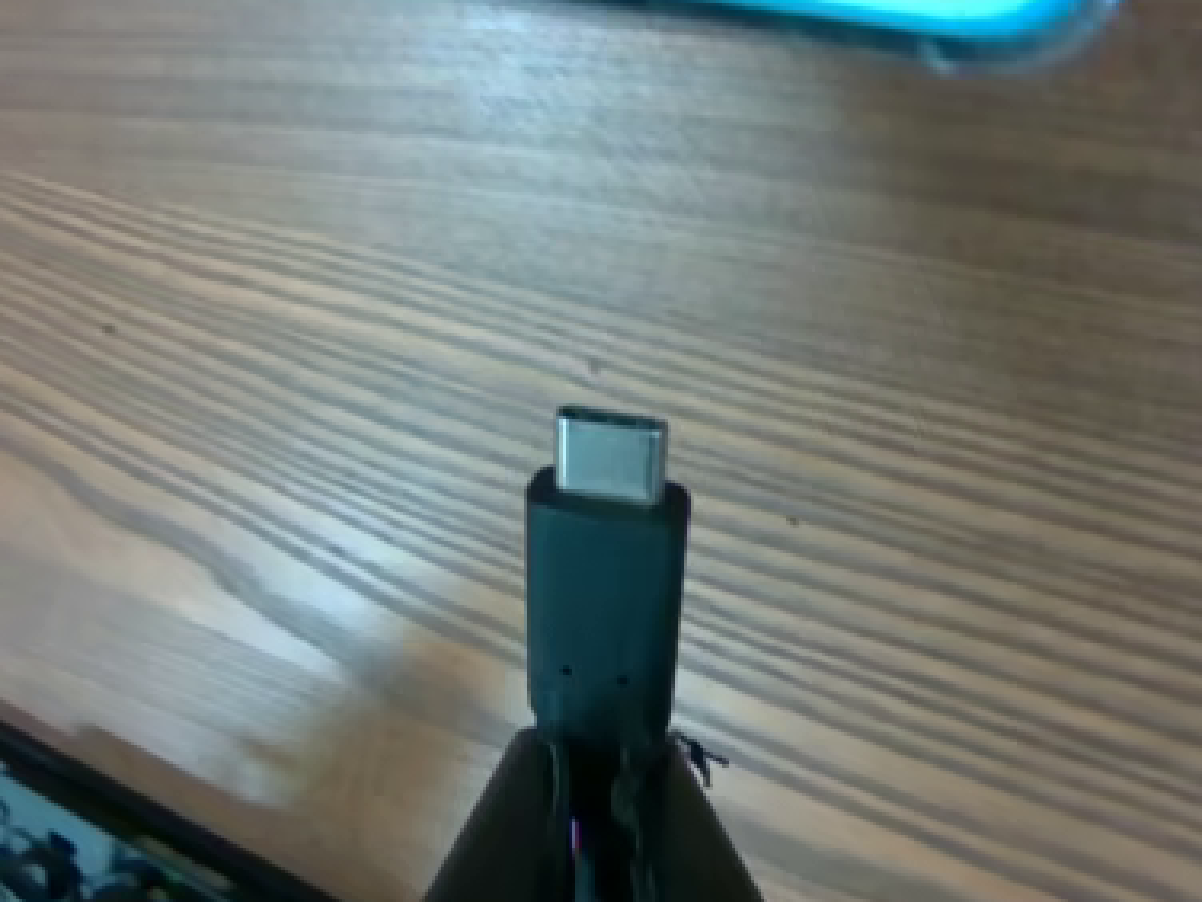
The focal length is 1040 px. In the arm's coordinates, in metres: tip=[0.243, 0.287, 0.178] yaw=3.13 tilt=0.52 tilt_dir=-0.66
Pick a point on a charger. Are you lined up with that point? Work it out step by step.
Charger: pixel (608, 545)
Spot straight below the gripper: (906, 453)
Gap right in the picture ~ 0.005 m (as if seen from straight overhead; perspective puts the point's pixel left of the landing spot)
Gap up in the picture ~ 0.024 m (as if seen from straight overhead; perspective puts the point's pixel below the landing spot)
Picture right, in the arm's axes = (cos(yaw), sin(yaw)) = (cos(3.13), sin(3.13)) = (-1.000, 0.012)
Picture up, in the arm's axes = (-sin(yaw), cos(yaw)) = (-0.012, -1.000)
Move = gap right * picture right + gap up * picture up = 0.005 * (-1.000, 0.012) + 0.024 * (-0.012, -1.000) = (-0.005, -0.024) m
New position = tip + move = (0.243, 0.287) + (-0.005, -0.024) = (0.238, 0.263) m
Distance to move = sqrt((-0.005)**2 + (-0.024)**2) = 0.025 m
Lined up (within 0.02 m)? 0.025 >= 0.02, so no
